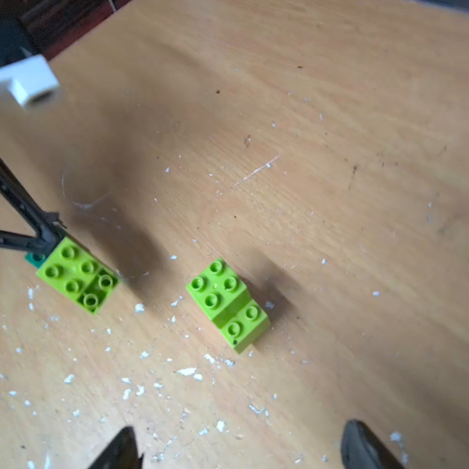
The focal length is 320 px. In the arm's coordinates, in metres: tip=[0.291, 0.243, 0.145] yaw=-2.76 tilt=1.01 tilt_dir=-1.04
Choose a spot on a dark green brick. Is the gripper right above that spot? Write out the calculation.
Dark green brick: pixel (33, 260)
Going straight down, the gripper lands at: (285, 450)
Offset right in the picture ≈ -0.165 m
Offset up in the picture ≈ 0.110 m
Picture right, in the arm's axes = (cos(yaw), sin(yaw)) = (cos(-2.76), sin(-2.76)) = (-0.928, -0.372)
Picture up, in the arm's axes = (-sin(yaw), cos(yaw)) = (0.372, -0.928)
Move = offset right · picture right + offset up · picture up = -0.165 · (-0.928, -0.372) + 0.110 · (0.372, -0.928) = (0.194, -0.041) m
Target = tip + move = (0.291, 0.243) + (0.194, -0.041) = (0.485, 0.202) m
Distance to move = √(0.194² + (-0.041)²) = 0.198 m
Lined up (within 0.02 m)? 0.198 ≥ 0.02, so no
